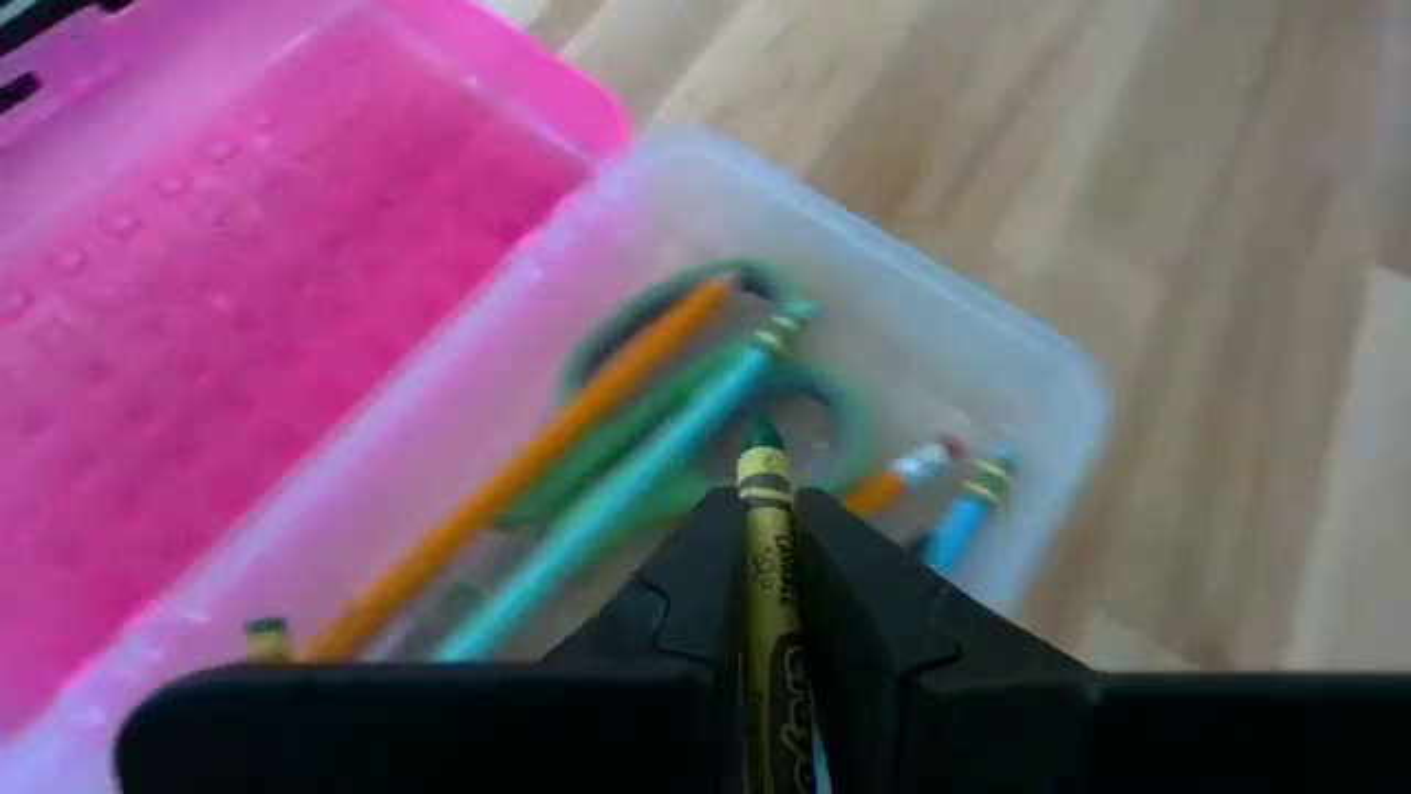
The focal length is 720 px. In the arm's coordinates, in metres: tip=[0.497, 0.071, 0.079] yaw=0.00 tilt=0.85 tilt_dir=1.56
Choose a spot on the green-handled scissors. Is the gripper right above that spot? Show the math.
Green-handled scissors: at (662, 373)
Where the gripper would land: (750, 624)
Error right in the image ≈ -0.023 m
Error up in the image ≈ 0.066 m
Image right, in the arm's axes = (cos(yaw), sin(yaw)) = (cos(0.00), sin(0.00)) = (1.000, 0.000)
Image up, in the arm's axes = (-sin(yaw), cos(yaw)) = (0.000, 1.000)
Move = error right × image right + error up × image up = -0.023 × (1.000, 0.000) + 0.066 × (0.000, 1.000) = (-0.023, 0.066) m
Goal = tip + move = (0.497, 0.071) + (-0.023, 0.066) = (0.474, 0.137) m
Length of the move = √((-0.023)² + 0.066²) = 0.070 m
Lined up (within 0.02 m)? 0.070 ≥ 0.02, so no
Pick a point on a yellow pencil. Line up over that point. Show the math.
Yellow pencil: at (761, 563)
Where the gripper would land: (750, 624)
Error right in the image ≈ -0.003 m
Error up in the image ≈ -0.009 m, after correcting for the viewing angle (in raw pixels, the point is above the landing spot)
Image right, in the arm's axes = (cos(yaw), sin(yaw)) = (cos(0.00), sin(0.00)) = (1.000, 0.000)
Image up, in the arm's axes = (-sin(yaw), cos(yaw)) = (0.000, 1.000)
Move = error right × image right + error up × image up = -0.003 × (1.000, 0.000) + (-0.009) × (0.000, 1.000) = (-0.003, -0.009) m
Goal = tip + move = (0.497, 0.071) + (-0.003, -0.009) = (0.494, 0.062) m
Length of the move = √((-0.003)² + (-0.009)²) = 0.009 m
Lined up to begin with (within 0.02 m)? 0.009 < 0.02, so yes
